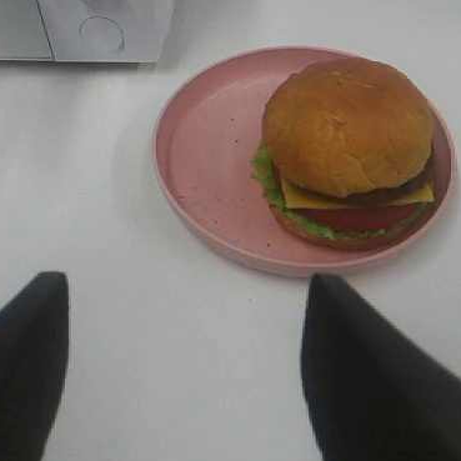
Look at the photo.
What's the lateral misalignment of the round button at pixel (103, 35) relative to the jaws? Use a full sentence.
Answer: The lateral shift required before the jaws line up with the round button at pixel (103, 35) is 2.5 inches to the left.
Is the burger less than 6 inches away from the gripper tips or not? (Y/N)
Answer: N
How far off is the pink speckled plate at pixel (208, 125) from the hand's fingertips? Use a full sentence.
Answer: The Euclidean distance from the gripper fingertips to the pink speckled plate is 14.4 inches.
